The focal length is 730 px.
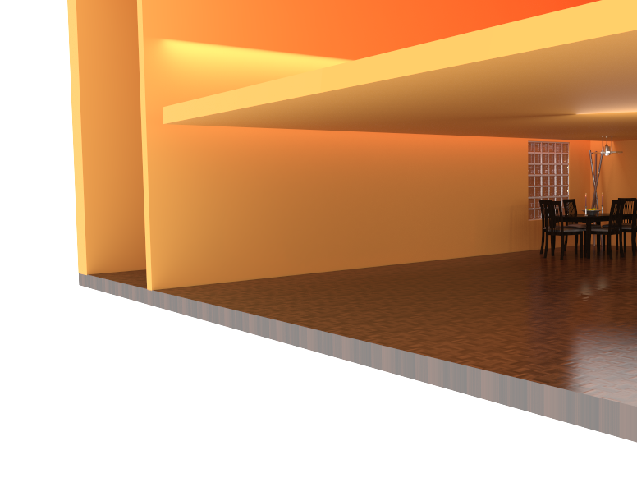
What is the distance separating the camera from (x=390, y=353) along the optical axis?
472 cm

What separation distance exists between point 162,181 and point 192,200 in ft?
1.31

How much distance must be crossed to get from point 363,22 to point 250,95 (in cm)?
390

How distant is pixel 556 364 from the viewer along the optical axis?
13.8 feet

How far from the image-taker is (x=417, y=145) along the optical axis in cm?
995

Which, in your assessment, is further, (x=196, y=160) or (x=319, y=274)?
(x=319, y=274)

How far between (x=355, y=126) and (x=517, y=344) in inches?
152

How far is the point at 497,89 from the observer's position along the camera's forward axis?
5.17 meters

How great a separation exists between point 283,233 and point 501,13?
5.06 m

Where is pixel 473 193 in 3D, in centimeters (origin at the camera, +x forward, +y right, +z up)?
(1066, 226, 67)

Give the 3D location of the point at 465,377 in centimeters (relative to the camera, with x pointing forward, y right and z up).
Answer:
(421, 85, -80)

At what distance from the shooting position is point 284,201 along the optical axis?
28.5ft

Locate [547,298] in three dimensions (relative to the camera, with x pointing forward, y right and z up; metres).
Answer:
(6.61, 2.08, -0.54)

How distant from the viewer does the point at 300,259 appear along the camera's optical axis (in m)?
8.85

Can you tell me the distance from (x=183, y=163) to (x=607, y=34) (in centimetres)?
529

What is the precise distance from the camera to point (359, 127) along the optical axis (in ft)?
26.9

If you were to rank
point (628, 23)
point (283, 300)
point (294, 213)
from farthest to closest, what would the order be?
point (294, 213), point (283, 300), point (628, 23)

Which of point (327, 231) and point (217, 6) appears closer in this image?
point (217, 6)

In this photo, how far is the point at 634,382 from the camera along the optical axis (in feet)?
12.4

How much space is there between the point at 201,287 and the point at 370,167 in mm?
2893

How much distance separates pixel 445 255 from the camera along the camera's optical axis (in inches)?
408

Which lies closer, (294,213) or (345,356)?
(345,356)

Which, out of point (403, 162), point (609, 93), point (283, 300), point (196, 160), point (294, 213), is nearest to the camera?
point (609, 93)
